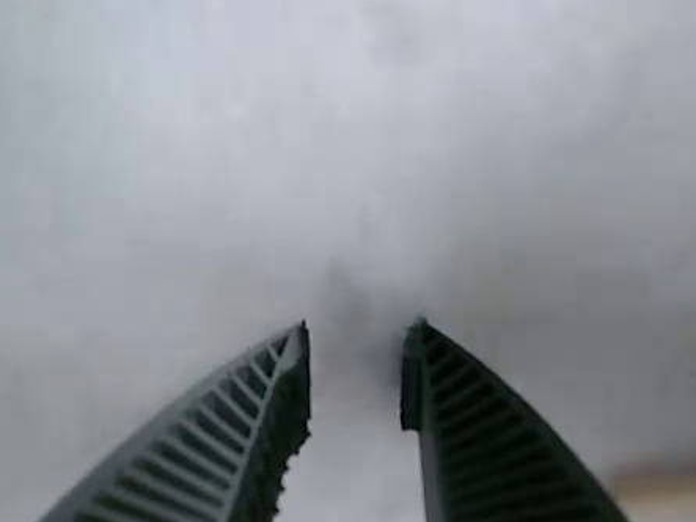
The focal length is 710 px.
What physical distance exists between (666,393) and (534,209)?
4.4 centimetres

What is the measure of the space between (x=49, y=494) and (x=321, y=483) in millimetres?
61

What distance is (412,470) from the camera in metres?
0.150

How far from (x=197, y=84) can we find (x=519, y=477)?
0.300 feet

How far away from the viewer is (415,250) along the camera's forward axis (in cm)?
14.0

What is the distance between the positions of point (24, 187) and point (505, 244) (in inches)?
3.85

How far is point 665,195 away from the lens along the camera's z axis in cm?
13.2

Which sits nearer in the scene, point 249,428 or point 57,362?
point 249,428

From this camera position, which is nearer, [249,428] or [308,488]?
[249,428]

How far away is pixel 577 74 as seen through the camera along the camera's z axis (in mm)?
129

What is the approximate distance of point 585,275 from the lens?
0.137 metres

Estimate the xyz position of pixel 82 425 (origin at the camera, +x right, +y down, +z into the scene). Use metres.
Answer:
(-0.057, 0.035, 0.156)

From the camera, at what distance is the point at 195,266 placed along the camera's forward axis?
14.5cm

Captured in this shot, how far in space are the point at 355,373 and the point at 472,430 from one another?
4.3 cm

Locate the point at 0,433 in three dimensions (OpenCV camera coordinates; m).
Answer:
(-0.076, 0.037, 0.158)

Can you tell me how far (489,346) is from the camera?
14.2 centimetres

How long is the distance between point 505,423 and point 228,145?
74 millimetres

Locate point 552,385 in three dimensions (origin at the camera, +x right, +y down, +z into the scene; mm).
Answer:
(40, 25, 142)

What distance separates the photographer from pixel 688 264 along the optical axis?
0.439ft

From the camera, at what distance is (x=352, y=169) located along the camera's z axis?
137mm
